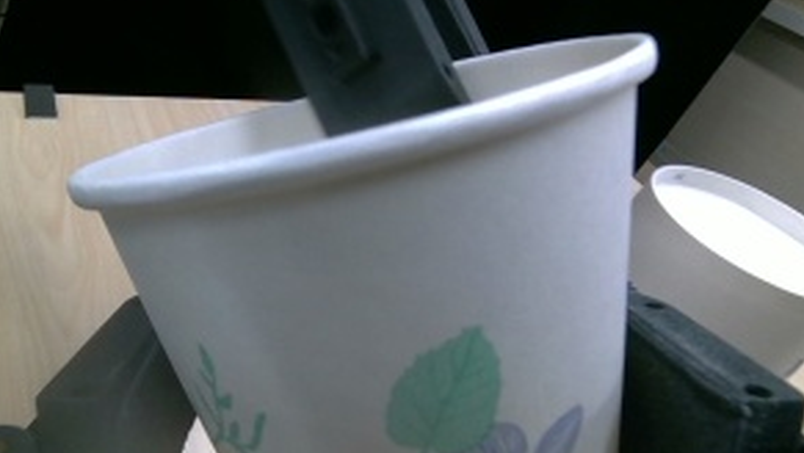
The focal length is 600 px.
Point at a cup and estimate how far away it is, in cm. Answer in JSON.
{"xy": [377, 343], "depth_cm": 5.4}
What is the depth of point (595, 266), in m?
0.061
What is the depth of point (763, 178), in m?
1.507
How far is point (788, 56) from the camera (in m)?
1.428
